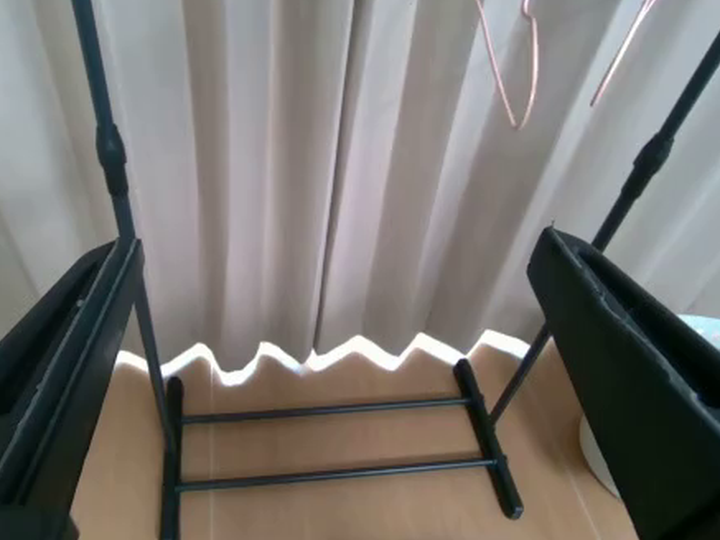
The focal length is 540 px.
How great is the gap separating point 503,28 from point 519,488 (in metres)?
0.987

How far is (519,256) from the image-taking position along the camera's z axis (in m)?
1.253

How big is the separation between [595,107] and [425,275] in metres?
0.478

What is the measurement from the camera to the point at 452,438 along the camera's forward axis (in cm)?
135.3

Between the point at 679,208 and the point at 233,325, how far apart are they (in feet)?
3.325

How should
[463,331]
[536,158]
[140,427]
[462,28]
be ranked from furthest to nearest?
1. [463,331]
2. [140,427]
3. [536,158]
4. [462,28]

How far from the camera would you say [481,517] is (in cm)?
122.5

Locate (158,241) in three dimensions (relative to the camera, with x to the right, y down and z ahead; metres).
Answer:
(-0.405, -0.059, 1.041)

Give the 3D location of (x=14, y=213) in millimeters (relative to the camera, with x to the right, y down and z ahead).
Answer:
(-638, -106, 918)

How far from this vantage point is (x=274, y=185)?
103.4 centimetres

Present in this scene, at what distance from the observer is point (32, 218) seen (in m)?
0.940

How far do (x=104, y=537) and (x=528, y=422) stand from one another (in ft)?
3.400

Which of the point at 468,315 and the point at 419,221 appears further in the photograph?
the point at 468,315

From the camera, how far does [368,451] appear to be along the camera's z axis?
1293 mm

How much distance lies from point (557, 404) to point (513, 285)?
1.201 ft

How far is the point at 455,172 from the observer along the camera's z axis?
1.074m

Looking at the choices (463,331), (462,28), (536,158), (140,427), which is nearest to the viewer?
(462,28)

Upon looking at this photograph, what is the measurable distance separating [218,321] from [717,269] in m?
1.241

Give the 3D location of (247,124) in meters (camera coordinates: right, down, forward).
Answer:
(-0.193, -0.250, 0.903)

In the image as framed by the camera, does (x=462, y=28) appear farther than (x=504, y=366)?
No

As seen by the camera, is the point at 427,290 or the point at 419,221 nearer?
the point at 419,221

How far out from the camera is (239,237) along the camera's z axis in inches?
41.71

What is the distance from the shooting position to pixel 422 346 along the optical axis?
60.21 inches
